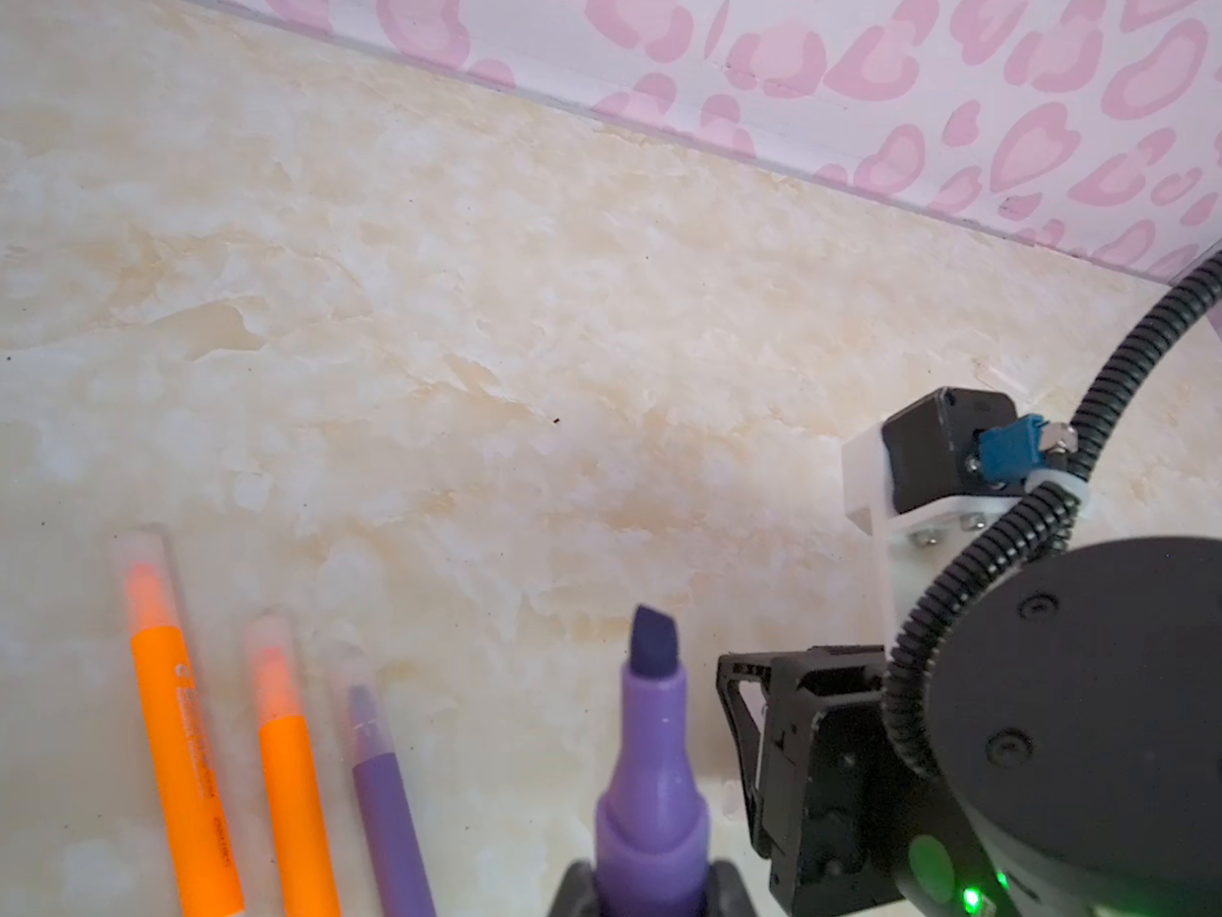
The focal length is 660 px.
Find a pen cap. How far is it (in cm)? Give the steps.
Position in the image: (353, 681)
Edges: (342, 646), (373, 757)
Apparent span = √((373 - 342)² + (757 - 646)²) = 115 px
True span ≈ 4.2 cm
Distance = focal length · true span / apparent span = 660 · 4.2 / 115 = 24.1 cm
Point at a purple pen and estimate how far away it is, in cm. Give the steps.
Position in the image: (655, 820)
Edges: (596, 859), (707, 862)
Apparent span = √((707 - 596)² + (862 - 859)²) = 111 px
True span ≈ 1.3 cm
Distance = focal length · true span / apparent span = 660 · 1.3 / 111 = 7.7 cm
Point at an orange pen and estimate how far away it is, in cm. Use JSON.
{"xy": [313, 914], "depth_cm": 20.6}
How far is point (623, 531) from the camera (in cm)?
32.4
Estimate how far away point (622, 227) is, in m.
0.42
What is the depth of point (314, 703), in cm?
24.4
